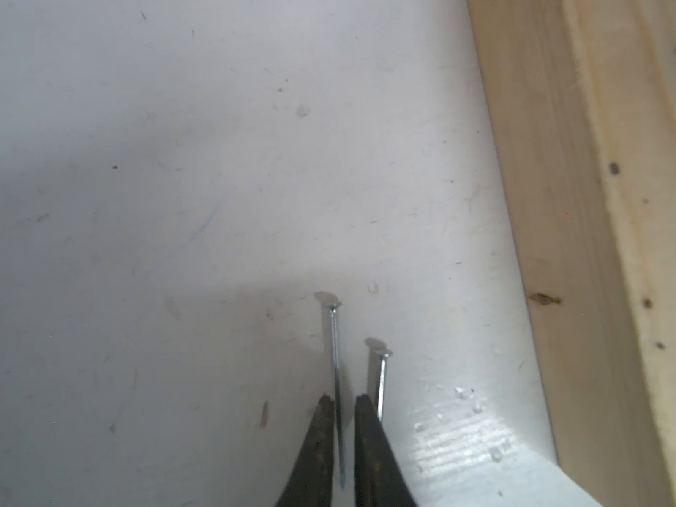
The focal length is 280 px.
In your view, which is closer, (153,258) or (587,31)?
(587,31)

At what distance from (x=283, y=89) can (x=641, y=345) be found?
135mm

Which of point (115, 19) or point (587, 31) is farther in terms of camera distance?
point (115, 19)

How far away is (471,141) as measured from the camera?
0.369 feet

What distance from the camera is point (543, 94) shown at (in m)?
0.09

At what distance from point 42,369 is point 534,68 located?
18.9 cm

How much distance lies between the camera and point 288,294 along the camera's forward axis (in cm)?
10.6

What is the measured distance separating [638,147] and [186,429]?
158 millimetres

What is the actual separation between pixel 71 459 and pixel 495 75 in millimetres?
198

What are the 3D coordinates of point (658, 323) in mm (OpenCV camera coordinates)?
(80, 16, 70)

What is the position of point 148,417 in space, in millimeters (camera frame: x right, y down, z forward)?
(-66, 53, 101)

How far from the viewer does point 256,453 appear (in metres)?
0.10

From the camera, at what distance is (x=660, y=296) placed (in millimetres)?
70

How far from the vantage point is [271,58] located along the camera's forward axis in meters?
0.11

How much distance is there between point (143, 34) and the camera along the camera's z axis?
0.11 meters

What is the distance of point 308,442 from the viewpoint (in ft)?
0.24

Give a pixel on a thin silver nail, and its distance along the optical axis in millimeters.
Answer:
(334,351), 105 millimeters
